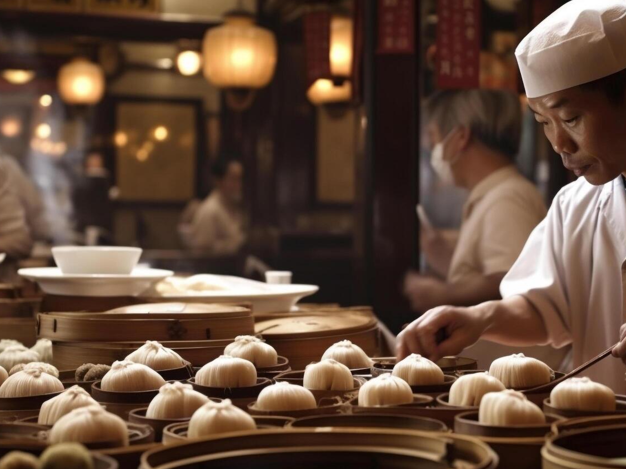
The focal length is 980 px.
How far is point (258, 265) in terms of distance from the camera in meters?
9.70

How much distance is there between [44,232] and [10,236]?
6739mm

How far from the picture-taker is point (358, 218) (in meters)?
7.85

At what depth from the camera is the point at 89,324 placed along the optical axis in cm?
279

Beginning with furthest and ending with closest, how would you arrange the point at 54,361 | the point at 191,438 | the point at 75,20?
the point at 75,20 → the point at 54,361 → the point at 191,438

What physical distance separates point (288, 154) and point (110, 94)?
2.78m

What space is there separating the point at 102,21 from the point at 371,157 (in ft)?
19.1

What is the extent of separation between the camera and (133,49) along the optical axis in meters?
13.2

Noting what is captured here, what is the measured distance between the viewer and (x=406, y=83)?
23.0 ft

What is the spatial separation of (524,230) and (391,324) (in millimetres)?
2389

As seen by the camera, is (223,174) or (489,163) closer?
(489,163)

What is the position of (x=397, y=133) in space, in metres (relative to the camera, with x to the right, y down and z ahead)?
(0.61, -0.73, 7.04)

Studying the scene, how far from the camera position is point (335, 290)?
11.0 meters

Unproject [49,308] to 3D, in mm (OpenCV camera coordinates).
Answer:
(-915, 257, 3450)

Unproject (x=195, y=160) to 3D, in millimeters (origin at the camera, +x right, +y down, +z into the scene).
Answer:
(-1600, -1006, 13422)

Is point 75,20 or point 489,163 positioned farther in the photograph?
point 75,20

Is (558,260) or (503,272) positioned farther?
(503,272)

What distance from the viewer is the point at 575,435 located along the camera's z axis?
133cm

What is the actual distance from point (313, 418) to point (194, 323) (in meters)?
1.25

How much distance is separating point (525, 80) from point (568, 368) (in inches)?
54.6

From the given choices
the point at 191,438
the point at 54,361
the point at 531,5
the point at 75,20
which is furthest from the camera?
the point at 75,20

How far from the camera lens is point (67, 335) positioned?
9.26 feet

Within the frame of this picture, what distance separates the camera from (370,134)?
7.02 m
